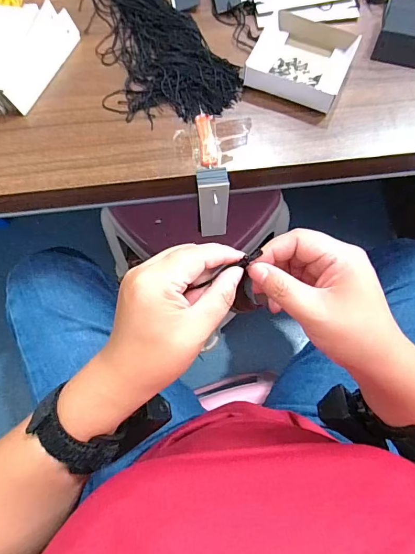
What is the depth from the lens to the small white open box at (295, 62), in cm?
44.4
